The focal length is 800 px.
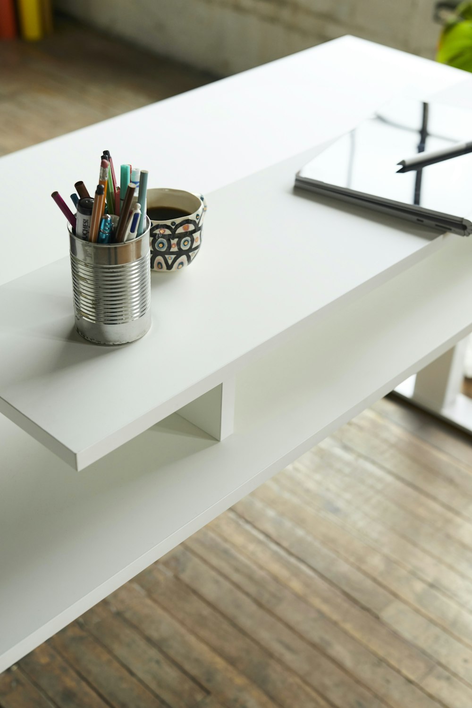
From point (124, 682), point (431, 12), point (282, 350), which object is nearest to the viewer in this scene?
point (282, 350)

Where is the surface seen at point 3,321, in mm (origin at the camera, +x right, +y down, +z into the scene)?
(-285, -40, 976)

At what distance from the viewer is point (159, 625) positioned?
1.65 meters

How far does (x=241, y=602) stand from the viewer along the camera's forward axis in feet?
5.59

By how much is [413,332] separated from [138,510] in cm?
57

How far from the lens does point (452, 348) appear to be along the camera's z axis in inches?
80.6

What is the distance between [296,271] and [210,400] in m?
0.21

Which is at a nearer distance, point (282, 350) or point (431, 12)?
point (282, 350)

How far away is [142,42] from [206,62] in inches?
19.0

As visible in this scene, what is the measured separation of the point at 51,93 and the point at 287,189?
9.86 ft

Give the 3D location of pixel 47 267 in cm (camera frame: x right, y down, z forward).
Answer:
(-25, -12, 108)

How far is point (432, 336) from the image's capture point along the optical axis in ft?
4.31

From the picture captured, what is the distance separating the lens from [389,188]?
1.25 meters

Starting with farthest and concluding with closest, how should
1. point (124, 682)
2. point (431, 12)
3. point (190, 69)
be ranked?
point (190, 69) > point (431, 12) > point (124, 682)

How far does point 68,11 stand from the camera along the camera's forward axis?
4711 millimetres

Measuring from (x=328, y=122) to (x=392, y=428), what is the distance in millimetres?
894

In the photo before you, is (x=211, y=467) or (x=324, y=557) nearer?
(x=211, y=467)

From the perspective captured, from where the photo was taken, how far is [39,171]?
143 cm

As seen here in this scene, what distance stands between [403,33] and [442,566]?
242 cm

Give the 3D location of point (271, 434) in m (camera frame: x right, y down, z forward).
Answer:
(0.05, 0.12, 1.14)

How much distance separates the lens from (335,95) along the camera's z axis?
1.73 m

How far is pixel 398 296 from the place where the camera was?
1428mm

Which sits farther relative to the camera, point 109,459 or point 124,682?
point 124,682
